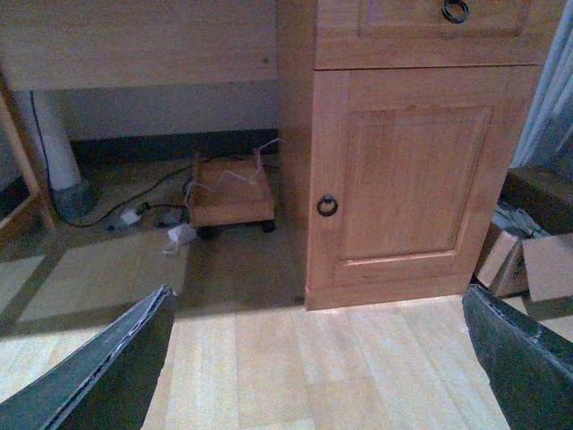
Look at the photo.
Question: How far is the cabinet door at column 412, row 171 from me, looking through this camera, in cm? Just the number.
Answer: 68.0

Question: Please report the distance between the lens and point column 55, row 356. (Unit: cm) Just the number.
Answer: 74.1

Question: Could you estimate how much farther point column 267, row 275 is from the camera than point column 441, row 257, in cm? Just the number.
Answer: 18.4

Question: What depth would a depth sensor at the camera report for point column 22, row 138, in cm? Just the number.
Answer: 106.7

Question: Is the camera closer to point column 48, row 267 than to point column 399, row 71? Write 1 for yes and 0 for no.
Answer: 0

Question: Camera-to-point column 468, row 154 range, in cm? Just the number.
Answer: 67.8

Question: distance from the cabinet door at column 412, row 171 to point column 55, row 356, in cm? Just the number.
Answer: 82.1

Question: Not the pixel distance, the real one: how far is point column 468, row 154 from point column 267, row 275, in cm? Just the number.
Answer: 56.5

